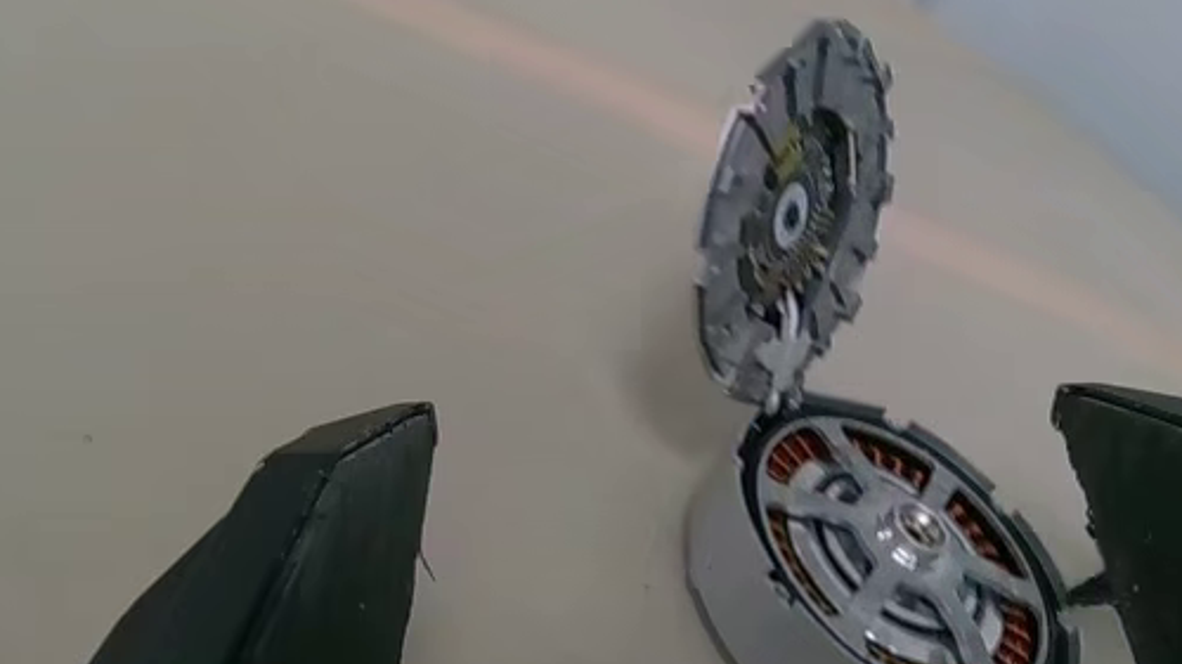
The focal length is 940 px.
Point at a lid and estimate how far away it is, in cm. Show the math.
Pixel: (800, 187)
Edge pixels: (744, 398), (845, 22)
Size in pixels = sqrt((845 - 744)^2 + (398 - 22)^2) = 389 px
Physical size ≈ 7.7 cm
Distance from the camera = focal length * physical size / size in pixels = 940 * 7.7 / 389 = 18.6 cm
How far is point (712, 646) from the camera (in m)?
0.169
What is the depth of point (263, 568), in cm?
6.6
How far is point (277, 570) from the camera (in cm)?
6.5
